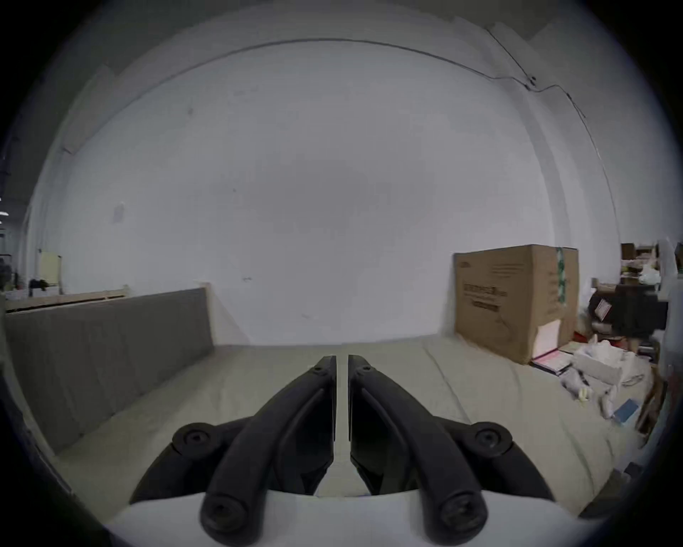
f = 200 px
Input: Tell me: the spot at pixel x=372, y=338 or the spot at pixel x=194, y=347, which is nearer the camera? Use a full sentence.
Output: Comparing the spot at pixel x=372, y=338 and the spot at pixel x=194, y=347, the smaller distance from the camera belongs to the spot at pixel x=194, y=347.
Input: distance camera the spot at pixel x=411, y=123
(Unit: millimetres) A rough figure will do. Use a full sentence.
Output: The distance between the lens and the spot at pixel x=411, y=123 is 1115 millimeters.
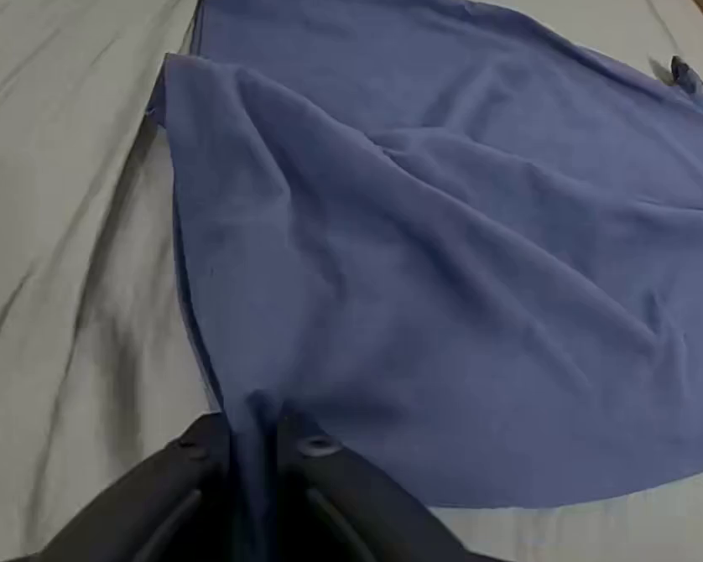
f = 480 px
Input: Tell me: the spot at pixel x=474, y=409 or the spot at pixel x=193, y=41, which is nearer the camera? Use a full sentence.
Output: Comparing the spot at pixel x=474, y=409 and the spot at pixel x=193, y=41, the smaller distance from the camera belongs to the spot at pixel x=474, y=409.
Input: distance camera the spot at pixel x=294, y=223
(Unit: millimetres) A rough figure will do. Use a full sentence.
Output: The distance between the lens and the spot at pixel x=294, y=223 is 174 millimeters.
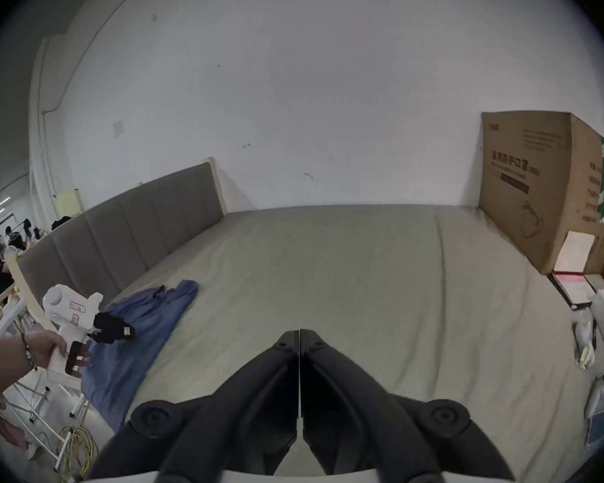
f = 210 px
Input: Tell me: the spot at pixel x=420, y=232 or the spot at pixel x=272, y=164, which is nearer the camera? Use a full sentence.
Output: Comparing the spot at pixel x=420, y=232 and the spot at pixel x=272, y=164, the smaller distance from the camera belongs to the spot at pixel x=420, y=232.
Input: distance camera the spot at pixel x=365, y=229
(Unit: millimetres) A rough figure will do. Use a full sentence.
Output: The distance between the lens and the spot at pixel x=365, y=229 is 753 millimeters.
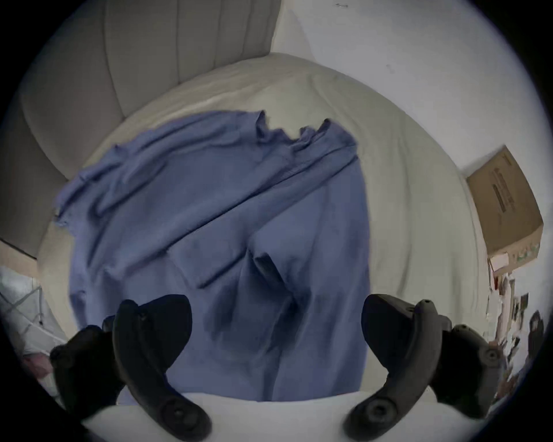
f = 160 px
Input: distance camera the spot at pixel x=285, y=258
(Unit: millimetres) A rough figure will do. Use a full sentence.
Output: The distance between the lens and the spot at pixel x=285, y=258 is 136 millimeters.
